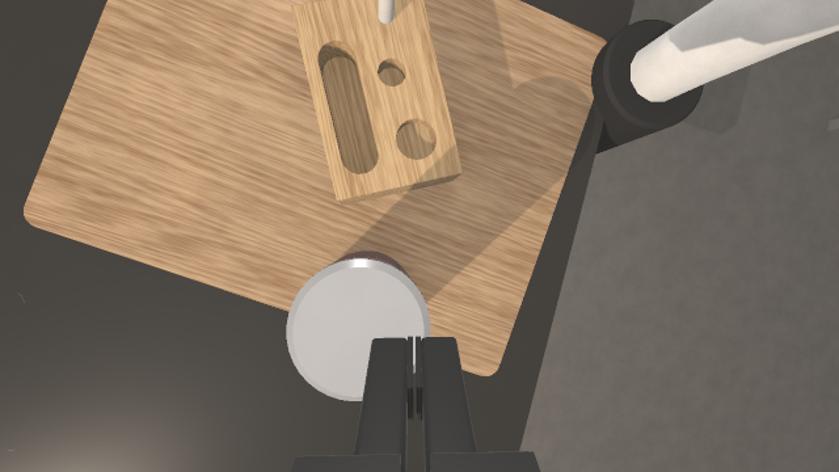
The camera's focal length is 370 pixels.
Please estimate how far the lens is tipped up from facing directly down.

6 degrees.

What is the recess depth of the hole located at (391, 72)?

0.015 m.

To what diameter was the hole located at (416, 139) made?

0.029 m.

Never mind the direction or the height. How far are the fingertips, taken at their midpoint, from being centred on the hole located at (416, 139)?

0.104 m.

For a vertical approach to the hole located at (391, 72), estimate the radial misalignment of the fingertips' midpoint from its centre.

0.149 m.

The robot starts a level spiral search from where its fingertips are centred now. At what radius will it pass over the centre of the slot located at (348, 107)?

0.128 m.

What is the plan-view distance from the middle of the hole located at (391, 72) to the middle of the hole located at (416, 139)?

0.049 m.

